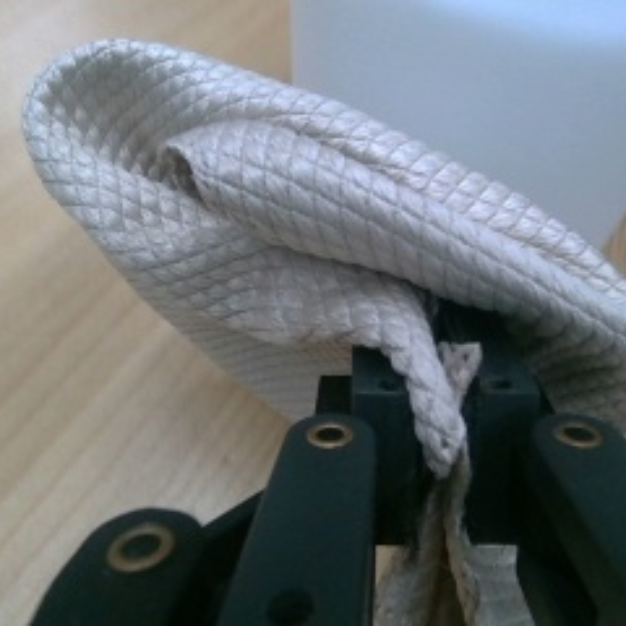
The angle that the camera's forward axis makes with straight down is 31°.
